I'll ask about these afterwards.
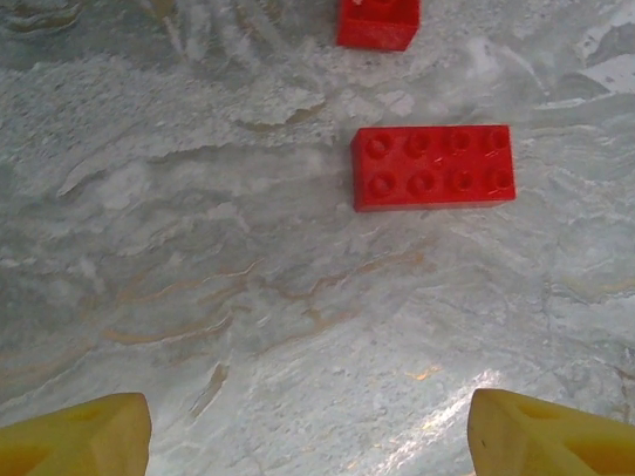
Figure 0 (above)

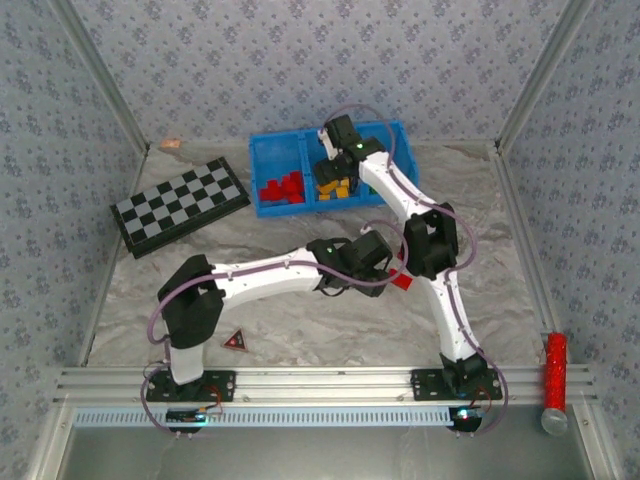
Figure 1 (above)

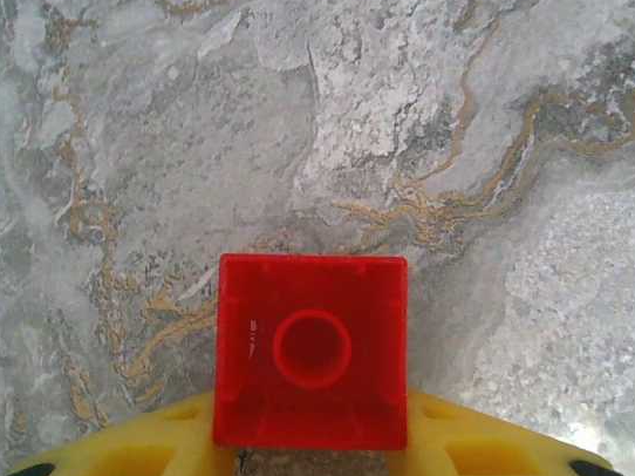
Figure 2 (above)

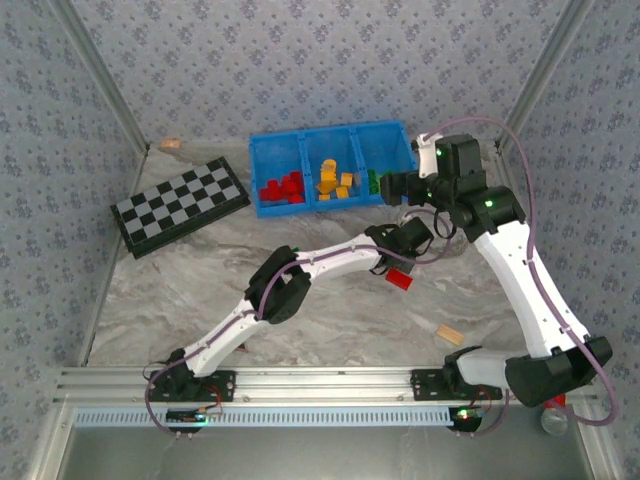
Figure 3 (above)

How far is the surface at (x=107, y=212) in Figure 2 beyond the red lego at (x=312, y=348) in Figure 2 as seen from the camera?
1 in

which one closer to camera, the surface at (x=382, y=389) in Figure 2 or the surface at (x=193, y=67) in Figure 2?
The surface at (x=382, y=389) in Figure 2

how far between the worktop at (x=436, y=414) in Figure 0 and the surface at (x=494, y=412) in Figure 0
5 in

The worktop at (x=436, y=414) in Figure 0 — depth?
8 in

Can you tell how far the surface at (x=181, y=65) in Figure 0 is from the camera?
8 in

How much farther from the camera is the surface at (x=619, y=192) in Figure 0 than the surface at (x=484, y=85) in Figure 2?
4 in

